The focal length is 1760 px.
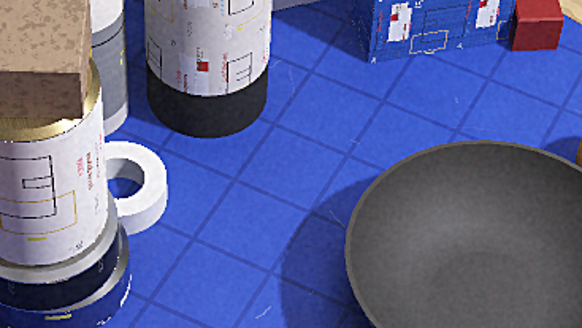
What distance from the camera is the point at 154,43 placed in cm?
105.2

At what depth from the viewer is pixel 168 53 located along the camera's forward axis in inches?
41.17

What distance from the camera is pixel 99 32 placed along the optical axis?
1021 millimetres

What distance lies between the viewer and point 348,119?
3.642 ft

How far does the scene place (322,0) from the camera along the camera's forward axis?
117.6 cm

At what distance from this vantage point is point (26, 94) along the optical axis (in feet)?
2.78

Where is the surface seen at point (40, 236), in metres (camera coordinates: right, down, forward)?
(-0.130, 0.038, 0.917)

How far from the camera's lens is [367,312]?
37.78 inches

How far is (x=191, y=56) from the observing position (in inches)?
40.89

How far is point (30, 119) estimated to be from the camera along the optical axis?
2.826 ft
